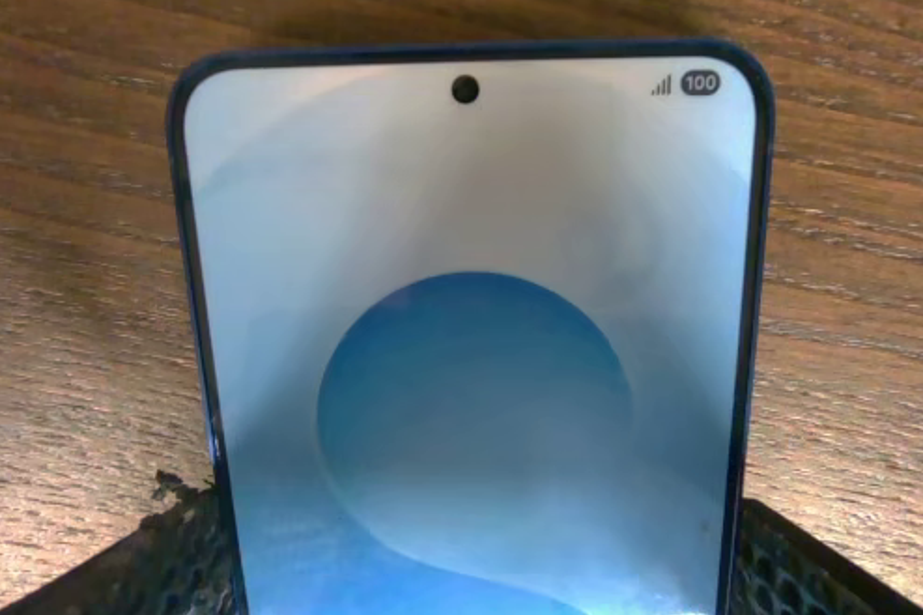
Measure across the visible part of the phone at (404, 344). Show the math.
Actual size ≈ 7.3 cm
Edge pixels: (197, 344), (753, 344)
Apparent size = 753 - 197 = 556 px
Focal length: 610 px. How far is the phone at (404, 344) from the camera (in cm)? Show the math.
Distance = focal length · actual size / apparent size = 610 · 7.3 / 556 = 8.0 cm
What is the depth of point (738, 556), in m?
0.091
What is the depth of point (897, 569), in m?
0.099
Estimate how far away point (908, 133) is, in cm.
8.2
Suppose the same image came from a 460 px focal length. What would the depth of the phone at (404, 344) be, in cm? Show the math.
Distance = focal length · actual size / apparent size = 460 · 7.3 / 556 = 6.0 cm
